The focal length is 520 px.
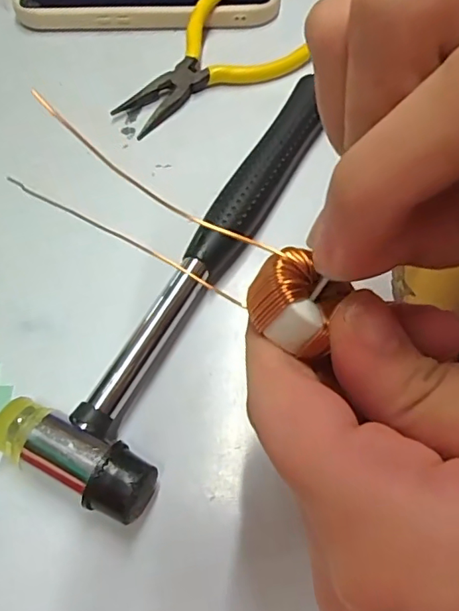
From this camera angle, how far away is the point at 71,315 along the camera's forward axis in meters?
0.226

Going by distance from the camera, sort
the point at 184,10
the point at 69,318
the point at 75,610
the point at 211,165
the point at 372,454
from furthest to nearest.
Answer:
1. the point at 184,10
2. the point at 211,165
3. the point at 69,318
4. the point at 75,610
5. the point at 372,454

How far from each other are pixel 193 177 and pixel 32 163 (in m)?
0.086

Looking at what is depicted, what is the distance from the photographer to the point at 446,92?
83 millimetres

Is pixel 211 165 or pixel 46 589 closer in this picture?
pixel 46 589

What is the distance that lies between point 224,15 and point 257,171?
0.139m

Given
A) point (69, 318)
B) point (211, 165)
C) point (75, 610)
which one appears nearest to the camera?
point (75, 610)

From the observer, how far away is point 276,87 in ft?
0.982

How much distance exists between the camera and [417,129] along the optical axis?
84 millimetres

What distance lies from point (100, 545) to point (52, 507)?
0.023 meters

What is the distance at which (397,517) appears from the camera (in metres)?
0.076

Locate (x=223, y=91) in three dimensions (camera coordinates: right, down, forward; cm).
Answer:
(-0.4, -12.2, 29.9)

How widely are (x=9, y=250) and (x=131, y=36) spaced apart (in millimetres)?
169

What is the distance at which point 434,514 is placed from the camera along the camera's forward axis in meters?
0.075

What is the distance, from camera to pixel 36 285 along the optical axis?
23.3cm

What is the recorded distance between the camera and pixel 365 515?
7.7 centimetres

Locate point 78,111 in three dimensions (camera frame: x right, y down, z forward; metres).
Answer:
(-0.085, -0.110, 0.292)

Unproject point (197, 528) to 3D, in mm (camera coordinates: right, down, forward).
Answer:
(-12, 80, 182)

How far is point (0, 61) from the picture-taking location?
1.038 feet

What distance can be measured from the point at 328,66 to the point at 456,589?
9.2 centimetres

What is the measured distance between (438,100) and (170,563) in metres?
0.162

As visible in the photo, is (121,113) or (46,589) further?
(121,113)

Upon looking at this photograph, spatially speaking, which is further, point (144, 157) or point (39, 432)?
point (144, 157)
